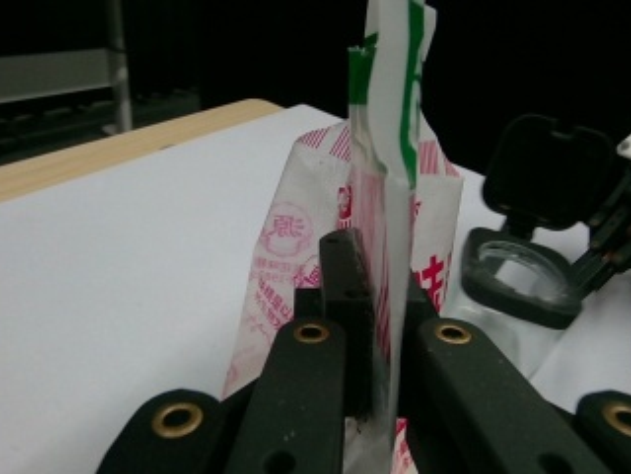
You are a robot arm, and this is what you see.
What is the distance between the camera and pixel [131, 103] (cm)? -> 228.2 centimetres.
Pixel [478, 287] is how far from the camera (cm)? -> Estimated at 26.0 centimetres.
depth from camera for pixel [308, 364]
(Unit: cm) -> 6.5 centimetres or so.
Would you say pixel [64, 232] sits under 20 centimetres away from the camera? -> no
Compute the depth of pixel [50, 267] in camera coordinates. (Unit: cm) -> 32.4 centimetres from the camera.
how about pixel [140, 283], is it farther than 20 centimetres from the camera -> yes
